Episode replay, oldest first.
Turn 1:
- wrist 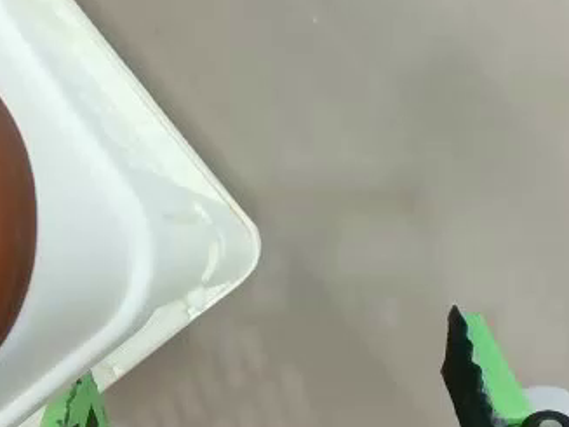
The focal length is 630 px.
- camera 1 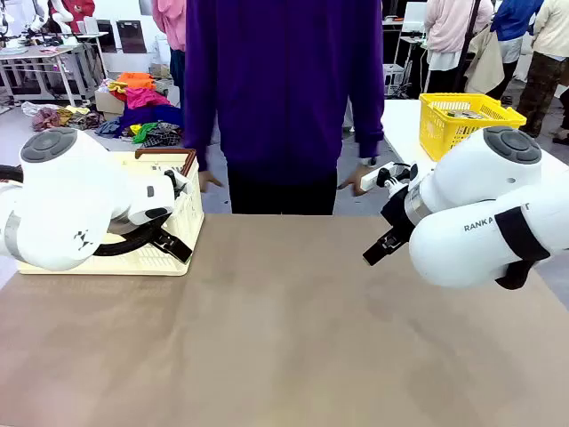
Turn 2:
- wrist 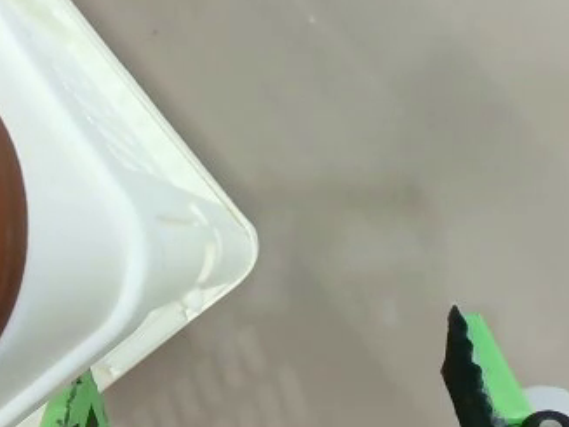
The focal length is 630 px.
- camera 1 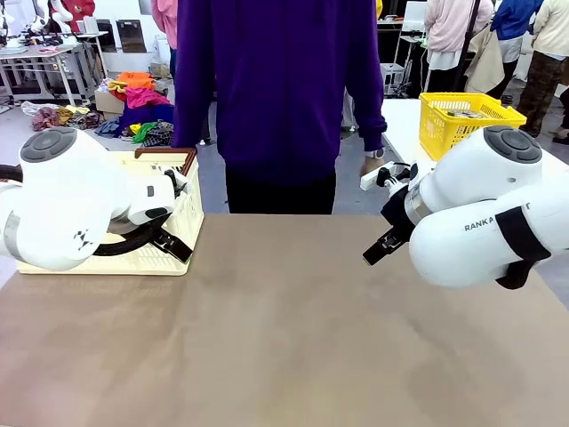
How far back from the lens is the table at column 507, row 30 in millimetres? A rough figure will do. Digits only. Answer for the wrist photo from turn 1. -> 245
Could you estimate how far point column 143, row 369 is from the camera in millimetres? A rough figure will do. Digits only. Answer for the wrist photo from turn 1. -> 247
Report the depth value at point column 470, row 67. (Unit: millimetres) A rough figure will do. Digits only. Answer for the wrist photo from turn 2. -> 245
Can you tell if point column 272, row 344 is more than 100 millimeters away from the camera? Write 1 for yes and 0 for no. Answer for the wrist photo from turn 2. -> 1
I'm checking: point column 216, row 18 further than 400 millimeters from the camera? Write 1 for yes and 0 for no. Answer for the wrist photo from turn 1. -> 0
